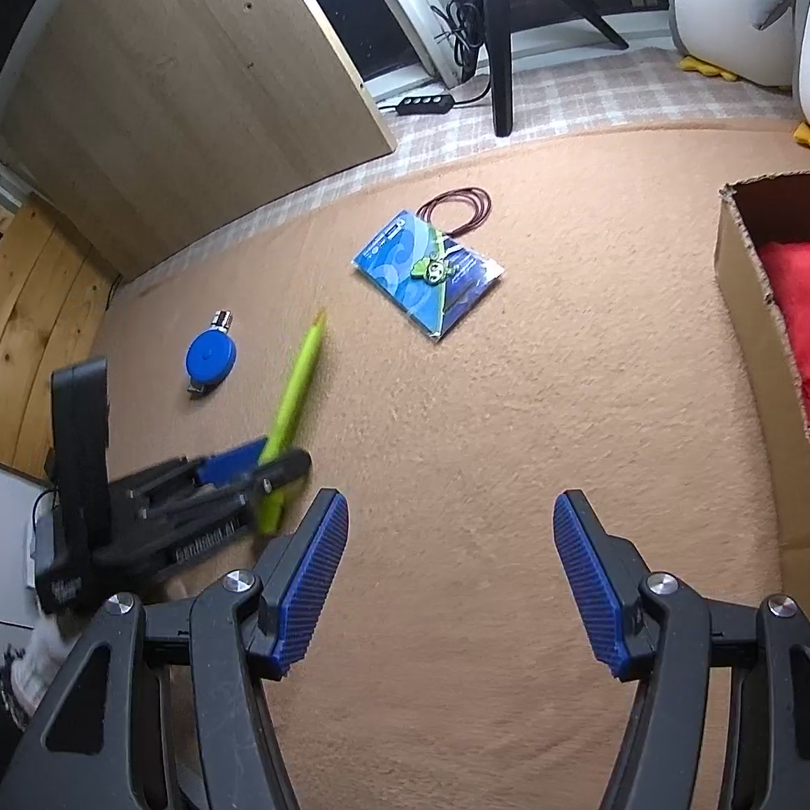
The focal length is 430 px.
Q: Quick check: the blue packet wider than 10 centimeters? (yes/no)
A: No
